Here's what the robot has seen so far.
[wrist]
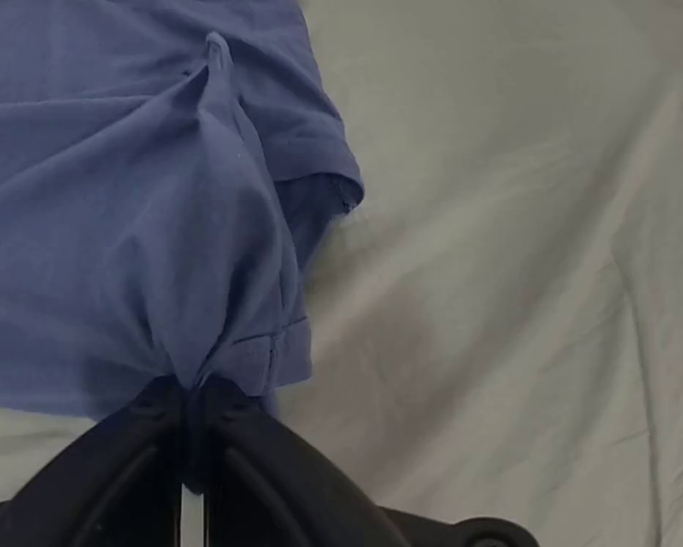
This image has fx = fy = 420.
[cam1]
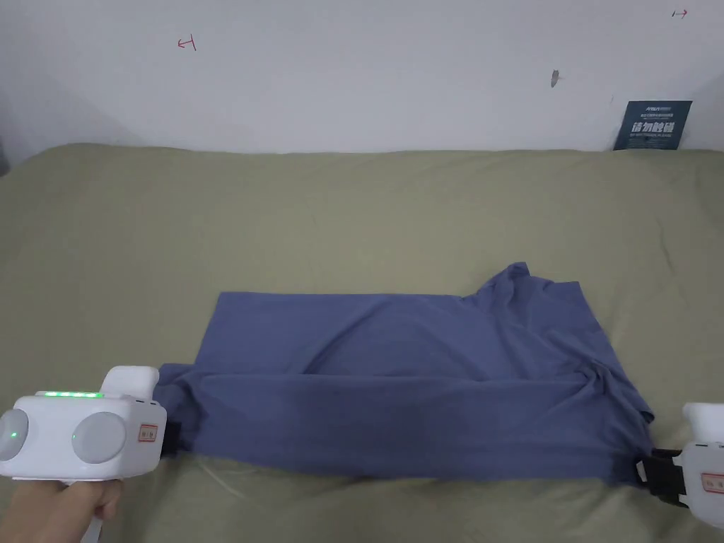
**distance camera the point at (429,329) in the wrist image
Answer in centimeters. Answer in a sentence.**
The distance between the lens and the point at (429,329) in the wrist image is 16.5 cm.

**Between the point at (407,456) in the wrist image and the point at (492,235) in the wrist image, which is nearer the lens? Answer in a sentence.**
Between the point at (492,235) in the wrist image and the point at (407,456) in the wrist image, the one more in the foreground is the point at (407,456) in the wrist image.

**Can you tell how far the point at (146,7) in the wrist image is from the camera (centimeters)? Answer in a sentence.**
Along the camera's viewing axis, the point at (146,7) in the wrist image is 18.9 cm out.

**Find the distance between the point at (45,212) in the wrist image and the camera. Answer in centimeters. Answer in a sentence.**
The point at (45,212) in the wrist image has a depth from the camera of 13.1 cm.

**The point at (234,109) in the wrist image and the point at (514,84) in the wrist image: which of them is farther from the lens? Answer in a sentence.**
Comparing the point at (514,84) in the wrist image and the point at (234,109) in the wrist image, the more distant object is the point at (514,84) in the wrist image.

